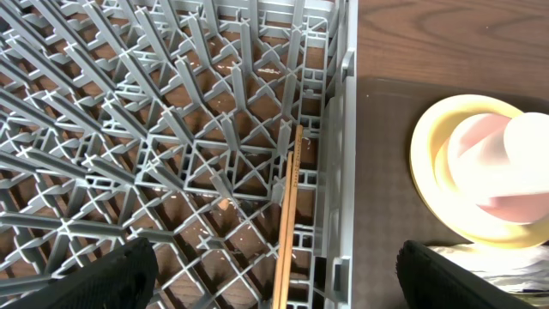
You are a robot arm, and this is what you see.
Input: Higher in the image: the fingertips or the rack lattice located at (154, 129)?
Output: The rack lattice located at (154, 129).
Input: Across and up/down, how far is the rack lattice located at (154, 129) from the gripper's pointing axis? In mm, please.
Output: Left: 140 millimeters and down: 42 millimeters.
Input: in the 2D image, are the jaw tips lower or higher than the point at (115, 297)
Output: Higher.
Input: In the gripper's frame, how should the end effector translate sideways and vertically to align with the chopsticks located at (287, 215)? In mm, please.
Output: Right: 12 millimeters and down: 108 millimeters.
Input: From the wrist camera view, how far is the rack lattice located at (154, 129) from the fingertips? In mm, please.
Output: 271 millimeters.
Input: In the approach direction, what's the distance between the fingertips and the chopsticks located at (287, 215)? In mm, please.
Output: 159 millimeters.
